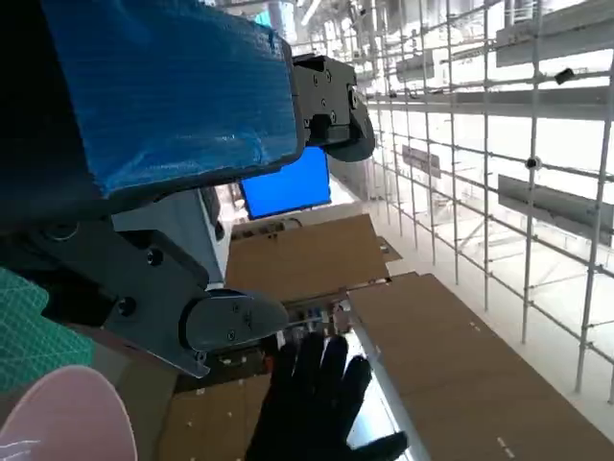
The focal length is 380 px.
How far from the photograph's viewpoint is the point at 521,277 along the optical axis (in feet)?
11.027

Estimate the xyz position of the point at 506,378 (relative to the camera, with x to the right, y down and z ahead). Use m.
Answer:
(1.345, 0.980, 2.505)

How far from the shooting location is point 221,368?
10.288 feet

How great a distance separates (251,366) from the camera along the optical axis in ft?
10.293

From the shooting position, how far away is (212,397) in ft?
9.105

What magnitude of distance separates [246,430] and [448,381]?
4.583 feet

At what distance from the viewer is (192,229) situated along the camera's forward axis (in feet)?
3.671

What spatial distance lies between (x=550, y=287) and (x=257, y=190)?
2826 millimetres

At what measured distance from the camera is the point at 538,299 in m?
3.200

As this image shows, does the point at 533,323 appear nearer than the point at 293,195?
No

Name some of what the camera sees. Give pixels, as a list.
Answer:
- bowl (59, 423)

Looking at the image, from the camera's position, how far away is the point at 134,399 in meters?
2.285

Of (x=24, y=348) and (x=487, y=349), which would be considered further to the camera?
(x=487, y=349)

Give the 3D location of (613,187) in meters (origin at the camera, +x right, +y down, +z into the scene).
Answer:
(2.013, -0.295, 2.436)

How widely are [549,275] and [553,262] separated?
11.0cm

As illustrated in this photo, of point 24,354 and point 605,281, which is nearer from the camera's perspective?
point 24,354

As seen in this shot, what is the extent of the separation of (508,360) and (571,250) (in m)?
1.011

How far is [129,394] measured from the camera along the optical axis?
7.351 feet
